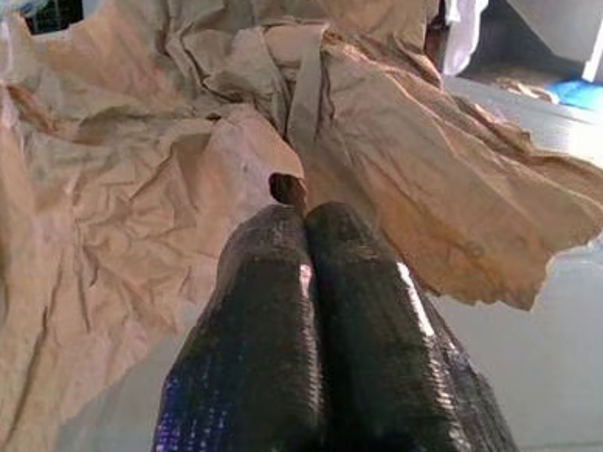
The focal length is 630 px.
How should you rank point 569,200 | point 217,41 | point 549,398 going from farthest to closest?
1. point 549,398
2. point 217,41
3. point 569,200

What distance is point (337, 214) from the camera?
88mm

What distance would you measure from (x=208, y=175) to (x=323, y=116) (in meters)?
0.028

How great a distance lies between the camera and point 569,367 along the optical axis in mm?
255

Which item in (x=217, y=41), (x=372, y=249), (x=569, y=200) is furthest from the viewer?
(x=217, y=41)

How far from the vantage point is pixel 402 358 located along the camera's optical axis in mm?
64

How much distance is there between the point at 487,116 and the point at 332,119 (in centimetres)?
3.3

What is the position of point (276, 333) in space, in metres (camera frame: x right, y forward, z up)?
(-0.003, 0.063, -0.011)

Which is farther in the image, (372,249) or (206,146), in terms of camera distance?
(206,146)

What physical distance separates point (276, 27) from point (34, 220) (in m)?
0.076

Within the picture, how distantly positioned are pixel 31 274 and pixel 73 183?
0.025 meters

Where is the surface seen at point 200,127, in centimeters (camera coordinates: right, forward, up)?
(-2.2, 13.7, 2.2)

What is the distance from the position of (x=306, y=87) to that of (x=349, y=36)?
37mm

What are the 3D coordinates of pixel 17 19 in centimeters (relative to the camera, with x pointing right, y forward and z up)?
(-7.2, 15.1, 5.2)

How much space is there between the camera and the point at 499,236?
0.403ft

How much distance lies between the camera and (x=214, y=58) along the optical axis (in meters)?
0.156

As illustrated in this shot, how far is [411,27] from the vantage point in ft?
0.556

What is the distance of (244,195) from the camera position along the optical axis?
12.1 cm

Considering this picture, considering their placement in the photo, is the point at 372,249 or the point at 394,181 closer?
the point at 372,249

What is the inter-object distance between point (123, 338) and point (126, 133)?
1.86 inches

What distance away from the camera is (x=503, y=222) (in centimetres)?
12.2

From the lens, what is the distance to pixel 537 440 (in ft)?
0.730

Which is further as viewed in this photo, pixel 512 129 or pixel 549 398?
pixel 549 398
